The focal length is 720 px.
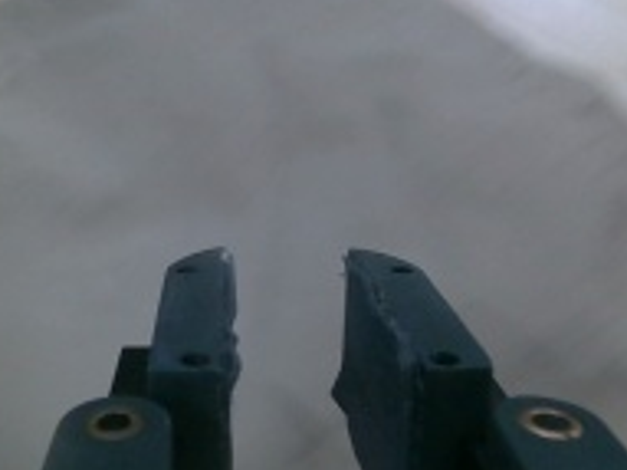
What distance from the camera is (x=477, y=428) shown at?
7.6cm

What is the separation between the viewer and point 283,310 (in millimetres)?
220

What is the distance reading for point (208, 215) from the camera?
24.5 cm

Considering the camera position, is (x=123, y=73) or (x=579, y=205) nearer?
(x=579, y=205)

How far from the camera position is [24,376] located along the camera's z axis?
0.209 metres

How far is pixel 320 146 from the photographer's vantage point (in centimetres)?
26.3

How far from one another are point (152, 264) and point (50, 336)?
0.040 meters

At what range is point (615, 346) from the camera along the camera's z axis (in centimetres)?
20.9

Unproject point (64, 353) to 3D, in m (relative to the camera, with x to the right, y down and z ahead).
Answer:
(-0.078, 0.037, 0.214)

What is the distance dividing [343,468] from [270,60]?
170mm

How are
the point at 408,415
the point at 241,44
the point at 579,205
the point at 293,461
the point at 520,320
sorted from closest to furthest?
the point at 408,415 → the point at 293,461 → the point at 520,320 → the point at 579,205 → the point at 241,44

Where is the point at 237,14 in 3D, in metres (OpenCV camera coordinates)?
(-0.034, -0.096, 0.315)

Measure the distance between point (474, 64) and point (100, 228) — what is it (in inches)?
6.08

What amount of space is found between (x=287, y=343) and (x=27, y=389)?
8.0cm

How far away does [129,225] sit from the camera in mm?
243

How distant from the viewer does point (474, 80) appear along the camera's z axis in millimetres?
279

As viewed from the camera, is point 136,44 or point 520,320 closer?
point 520,320

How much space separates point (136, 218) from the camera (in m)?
0.245

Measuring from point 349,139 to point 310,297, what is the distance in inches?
2.71

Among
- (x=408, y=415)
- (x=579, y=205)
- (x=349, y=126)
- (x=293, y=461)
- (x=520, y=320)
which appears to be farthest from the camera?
(x=349, y=126)

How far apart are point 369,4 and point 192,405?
10.52 inches

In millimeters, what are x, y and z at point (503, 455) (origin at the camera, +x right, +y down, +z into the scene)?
(17, 20, 67)

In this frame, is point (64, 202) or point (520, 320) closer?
point (520, 320)
